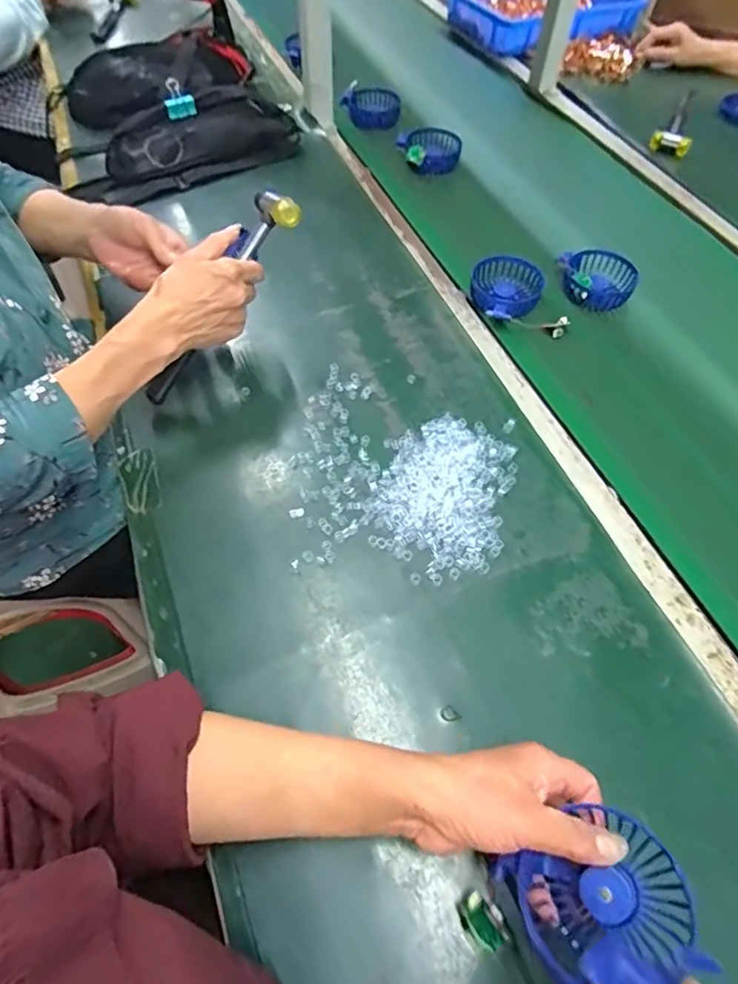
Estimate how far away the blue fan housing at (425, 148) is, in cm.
88.6
